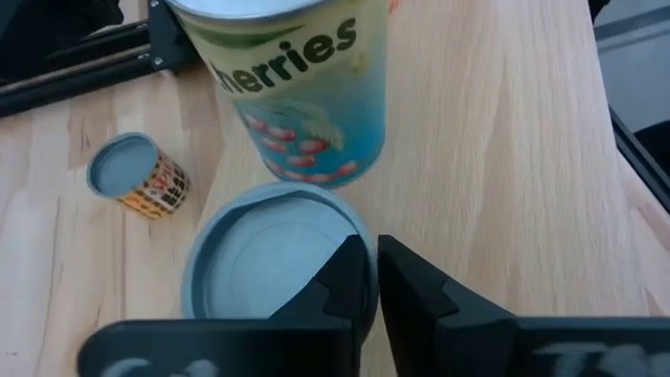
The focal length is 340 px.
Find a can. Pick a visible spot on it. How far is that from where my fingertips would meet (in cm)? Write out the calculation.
Where the fingertips would meet: pixel (369, 251), depth ≈ 11.0 cm
Can: pixel (136, 177), depth ≈ 28.2 cm
Ahead = object depth − fingertip depth = 28.2 − 11.0 = 17.2 cm
Right of the fingertips ≈ -17.9 cm
Down from the fingertips ≈ -3.1 cm
Total distance = √(ahead² + right² + down²) = √(17.2² + (-17.9)² + (-3.1)²) = 25.0 cm
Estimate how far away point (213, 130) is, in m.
0.361
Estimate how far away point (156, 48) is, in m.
0.386
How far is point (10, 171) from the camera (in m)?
0.367
